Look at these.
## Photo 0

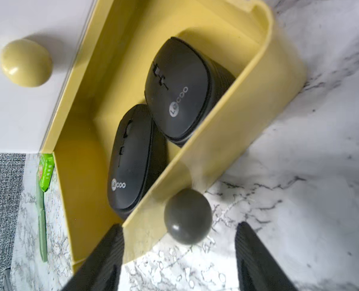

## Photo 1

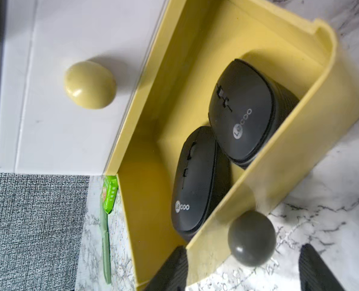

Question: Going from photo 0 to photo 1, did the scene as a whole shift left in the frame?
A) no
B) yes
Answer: A) no

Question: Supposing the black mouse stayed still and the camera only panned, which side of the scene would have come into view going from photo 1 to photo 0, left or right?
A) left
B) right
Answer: B) right

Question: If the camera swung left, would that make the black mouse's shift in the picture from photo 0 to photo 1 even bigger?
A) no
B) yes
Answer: B) yes

